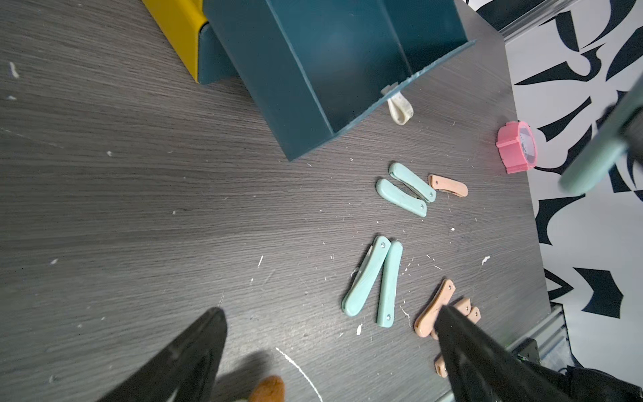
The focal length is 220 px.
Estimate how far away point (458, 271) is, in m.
0.371
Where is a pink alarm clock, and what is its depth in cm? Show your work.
Location: (516, 144)
Edges: (507, 123), (526, 169)
Apparent size = √((526 - 507)² + (169 - 123)²) = 50 px
Actual size ≈ 10.9 cm
Depth = focal length × actual size / apparent size = 220 × 10.9 / 50 = 48.0 cm
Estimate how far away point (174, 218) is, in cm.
18.1
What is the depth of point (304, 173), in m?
0.248
